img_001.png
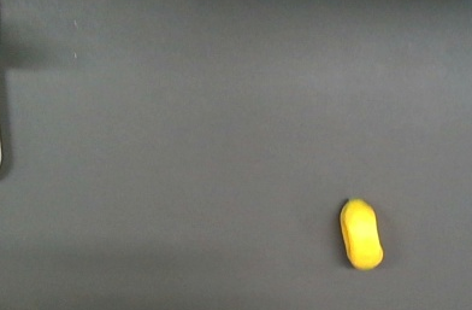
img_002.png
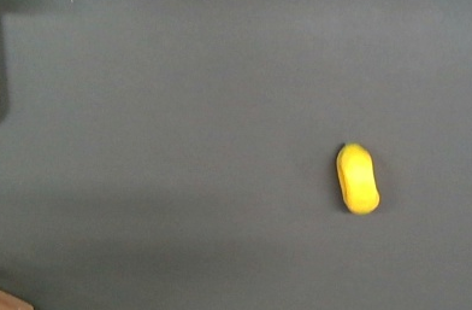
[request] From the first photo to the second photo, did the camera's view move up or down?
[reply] down
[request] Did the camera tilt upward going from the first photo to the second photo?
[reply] no
